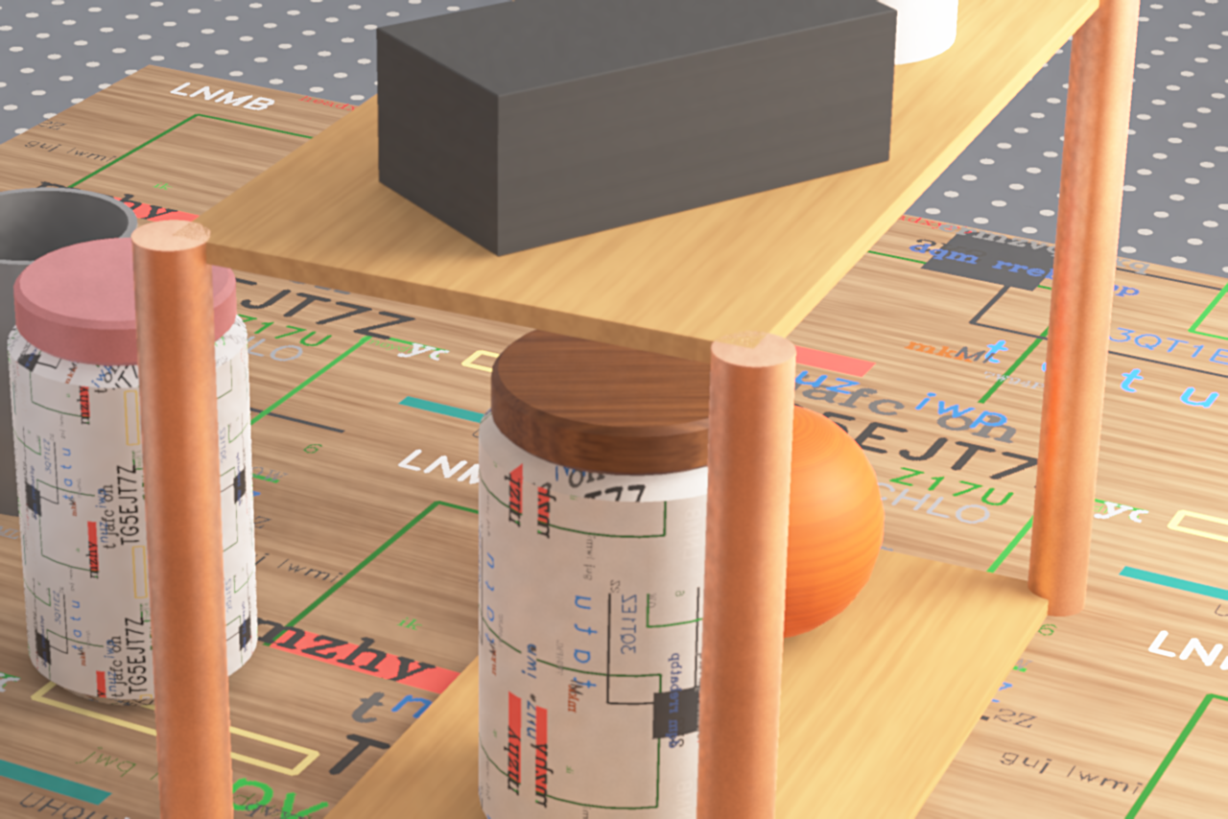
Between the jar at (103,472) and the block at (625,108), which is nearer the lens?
block

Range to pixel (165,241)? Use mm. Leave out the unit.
834

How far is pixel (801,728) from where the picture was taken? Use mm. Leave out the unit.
1042

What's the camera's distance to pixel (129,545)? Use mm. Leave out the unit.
1027

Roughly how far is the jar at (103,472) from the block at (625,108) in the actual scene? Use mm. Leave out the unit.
260

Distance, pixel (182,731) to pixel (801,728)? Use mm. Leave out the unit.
232

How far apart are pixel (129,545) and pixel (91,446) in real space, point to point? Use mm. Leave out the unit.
35

